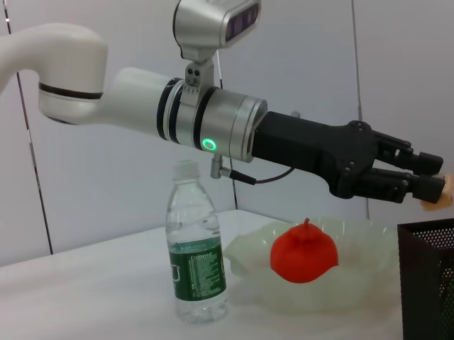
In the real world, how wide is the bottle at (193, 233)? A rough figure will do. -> To grasp the bottle at (193, 233), the gripper must open about 6 centimetres.
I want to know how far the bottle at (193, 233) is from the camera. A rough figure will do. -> The distance between the lens and the bottle at (193, 233) is 46 centimetres.
